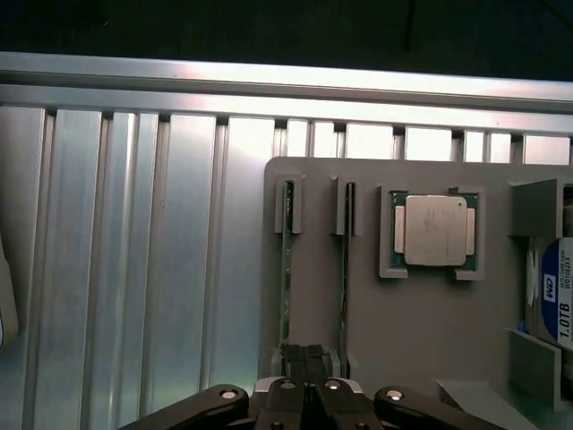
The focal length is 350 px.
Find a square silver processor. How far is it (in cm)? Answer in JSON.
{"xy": [436, 219], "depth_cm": 21.4}
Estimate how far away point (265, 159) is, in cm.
23.7
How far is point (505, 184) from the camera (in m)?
0.229
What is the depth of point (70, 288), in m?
0.236
